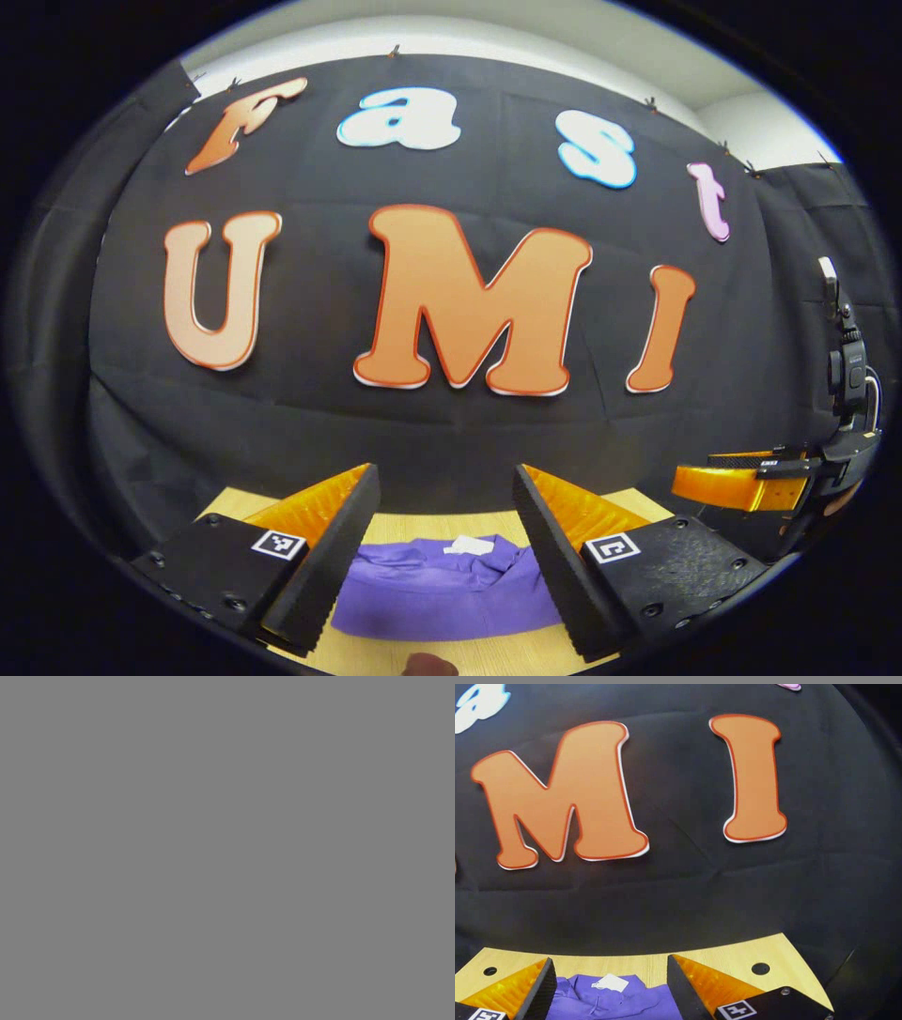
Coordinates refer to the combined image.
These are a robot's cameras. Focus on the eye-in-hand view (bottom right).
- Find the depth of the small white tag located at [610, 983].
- 45.4 cm.
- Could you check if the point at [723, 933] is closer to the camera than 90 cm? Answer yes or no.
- Yes.
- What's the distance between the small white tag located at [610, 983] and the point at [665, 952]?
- 19.5 cm.
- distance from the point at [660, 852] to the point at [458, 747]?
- 55.9 cm.
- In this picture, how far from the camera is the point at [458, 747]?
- 27.3 cm.
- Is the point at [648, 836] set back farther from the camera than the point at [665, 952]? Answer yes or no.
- No.
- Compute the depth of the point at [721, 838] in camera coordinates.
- 44.3 cm.
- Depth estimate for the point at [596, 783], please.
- 35.3 cm.
